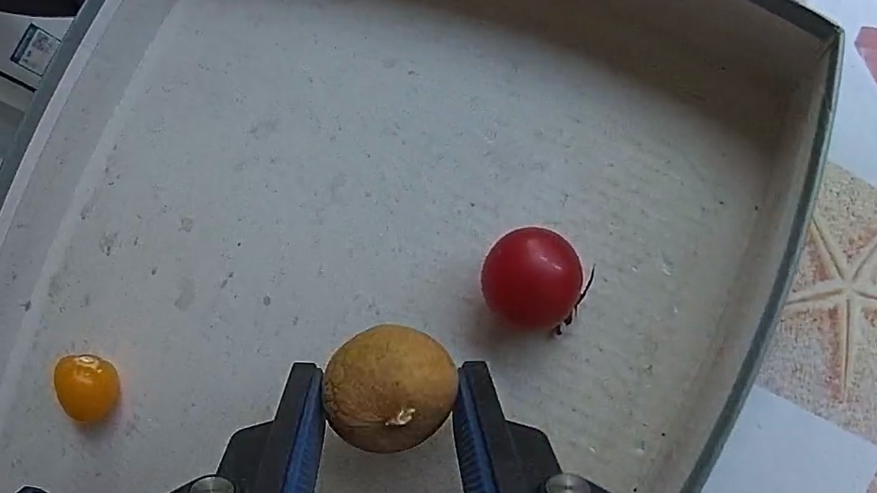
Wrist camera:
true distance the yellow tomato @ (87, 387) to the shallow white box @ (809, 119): 20.3 cm.
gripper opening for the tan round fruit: 2.6 cm.
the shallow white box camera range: 10.1 cm.
